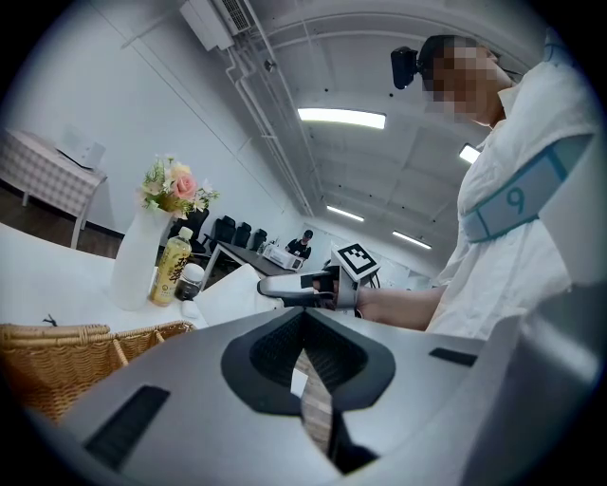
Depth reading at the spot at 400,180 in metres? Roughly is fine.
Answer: 2.9 metres
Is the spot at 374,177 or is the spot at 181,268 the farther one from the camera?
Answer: The spot at 374,177
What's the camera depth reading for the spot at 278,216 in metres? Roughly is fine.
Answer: 4.5 metres
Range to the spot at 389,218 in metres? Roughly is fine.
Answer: 4.5 metres
